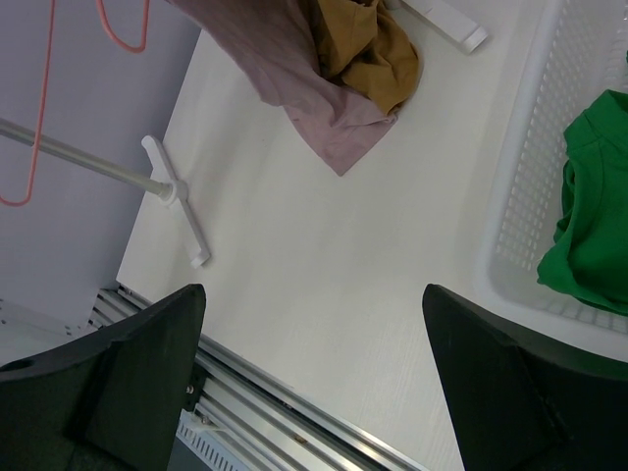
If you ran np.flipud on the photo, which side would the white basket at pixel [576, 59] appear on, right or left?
right
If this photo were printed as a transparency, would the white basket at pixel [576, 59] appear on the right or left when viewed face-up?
right
